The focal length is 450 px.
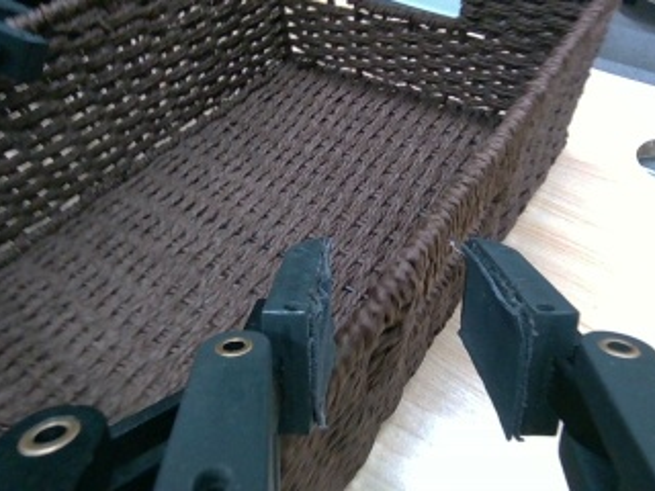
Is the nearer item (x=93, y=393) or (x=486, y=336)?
(x=486, y=336)

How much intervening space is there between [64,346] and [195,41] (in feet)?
0.716

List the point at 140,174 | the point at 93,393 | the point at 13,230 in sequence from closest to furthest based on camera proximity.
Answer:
the point at 93,393 → the point at 13,230 → the point at 140,174

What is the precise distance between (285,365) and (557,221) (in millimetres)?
251

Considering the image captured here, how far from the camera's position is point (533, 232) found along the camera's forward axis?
0.268m

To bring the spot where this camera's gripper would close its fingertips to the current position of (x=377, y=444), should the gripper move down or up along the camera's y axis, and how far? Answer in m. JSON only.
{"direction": "down", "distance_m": 0.086}

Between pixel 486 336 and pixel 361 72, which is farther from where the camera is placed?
pixel 361 72

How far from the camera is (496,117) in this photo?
1.041ft

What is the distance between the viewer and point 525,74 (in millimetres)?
290

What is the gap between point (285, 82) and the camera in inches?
14.86

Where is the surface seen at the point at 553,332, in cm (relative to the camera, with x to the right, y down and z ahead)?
(3.6, 1.4, 6.9)

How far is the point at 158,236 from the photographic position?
278 mm

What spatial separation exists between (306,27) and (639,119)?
0.273 meters

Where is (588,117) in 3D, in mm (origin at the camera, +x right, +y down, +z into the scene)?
(202, -99, 329)

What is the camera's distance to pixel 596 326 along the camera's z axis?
225 millimetres

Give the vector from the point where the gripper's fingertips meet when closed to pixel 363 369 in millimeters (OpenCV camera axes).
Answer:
(-8, 26, 3)

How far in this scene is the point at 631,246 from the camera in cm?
25.2

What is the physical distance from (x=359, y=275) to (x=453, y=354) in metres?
0.066

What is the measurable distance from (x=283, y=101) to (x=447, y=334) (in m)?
0.230

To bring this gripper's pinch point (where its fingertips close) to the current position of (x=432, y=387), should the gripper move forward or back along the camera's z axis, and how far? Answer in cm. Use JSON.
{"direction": "forward", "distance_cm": 10.6}

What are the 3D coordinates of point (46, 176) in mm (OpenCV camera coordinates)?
(-172, -42, 284)

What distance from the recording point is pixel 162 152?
32.7cm

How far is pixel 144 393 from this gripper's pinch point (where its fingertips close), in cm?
16.5

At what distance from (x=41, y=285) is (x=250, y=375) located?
258 millimetres

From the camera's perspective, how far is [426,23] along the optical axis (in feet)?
1.017

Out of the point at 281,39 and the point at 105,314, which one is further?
the point at 281,39

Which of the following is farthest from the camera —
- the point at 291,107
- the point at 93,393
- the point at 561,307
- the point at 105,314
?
the point at 291,107
